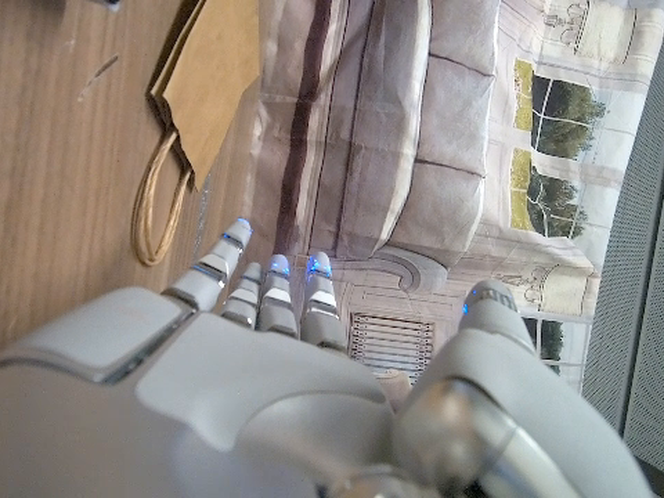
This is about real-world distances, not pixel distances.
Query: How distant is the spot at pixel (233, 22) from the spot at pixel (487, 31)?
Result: approx. 568 mm
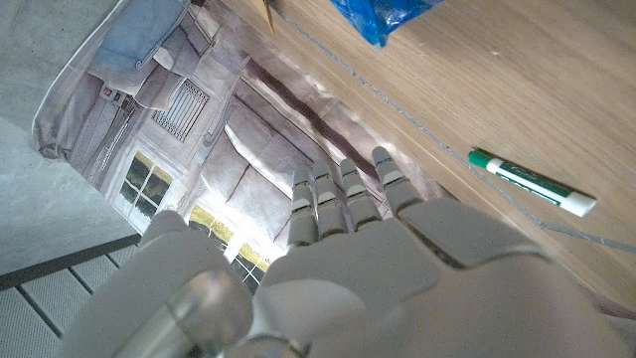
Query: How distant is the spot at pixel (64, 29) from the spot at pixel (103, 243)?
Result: approx. 1291 mm
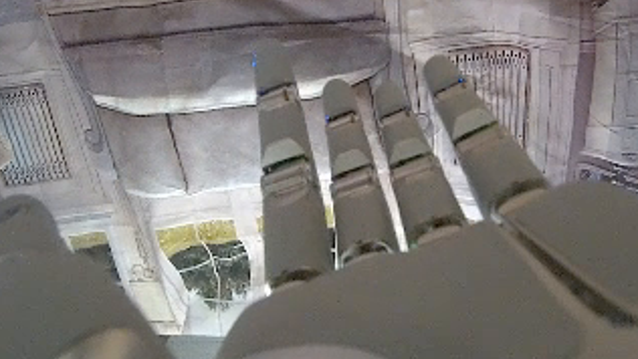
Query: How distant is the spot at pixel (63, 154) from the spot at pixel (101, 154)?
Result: approx. 81 mm
